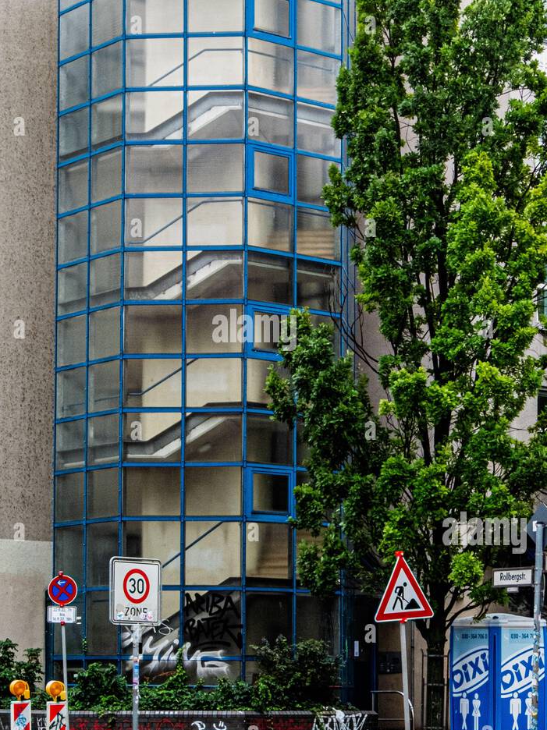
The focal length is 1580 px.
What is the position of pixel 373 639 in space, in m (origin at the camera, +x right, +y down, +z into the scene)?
(2.01, 5.51, 31.83)

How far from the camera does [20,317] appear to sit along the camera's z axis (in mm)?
32690

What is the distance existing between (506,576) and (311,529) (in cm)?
509

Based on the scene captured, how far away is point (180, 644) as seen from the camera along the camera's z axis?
2802 cm

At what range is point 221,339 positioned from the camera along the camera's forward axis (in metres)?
29.1

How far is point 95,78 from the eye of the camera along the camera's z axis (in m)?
31.0

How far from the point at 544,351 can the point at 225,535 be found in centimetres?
783

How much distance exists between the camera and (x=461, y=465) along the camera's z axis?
2219cm

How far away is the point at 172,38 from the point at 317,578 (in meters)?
11.9

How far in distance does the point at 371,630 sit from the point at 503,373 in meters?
10.9

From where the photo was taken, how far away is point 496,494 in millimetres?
21693

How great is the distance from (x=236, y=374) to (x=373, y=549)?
20.7 feet

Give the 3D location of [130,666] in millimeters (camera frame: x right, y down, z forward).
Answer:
(-2541, 5368, 28154)

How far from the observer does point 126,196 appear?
29.9 metres

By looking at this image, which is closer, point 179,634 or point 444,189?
point 444,189

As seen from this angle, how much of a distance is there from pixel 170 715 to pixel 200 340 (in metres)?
7.16

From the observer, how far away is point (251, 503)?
2860 cm

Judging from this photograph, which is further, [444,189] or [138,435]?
[138,435]

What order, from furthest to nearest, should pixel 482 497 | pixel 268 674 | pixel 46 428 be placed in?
1. pixel 46 428
2. pixel 268 674
3. pixel 482 497

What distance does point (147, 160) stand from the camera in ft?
98.3

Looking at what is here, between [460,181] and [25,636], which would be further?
[25,636]

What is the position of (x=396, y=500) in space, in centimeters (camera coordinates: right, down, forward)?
(175, 194, 2269)

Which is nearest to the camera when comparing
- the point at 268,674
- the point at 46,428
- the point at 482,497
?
the point at 482,497
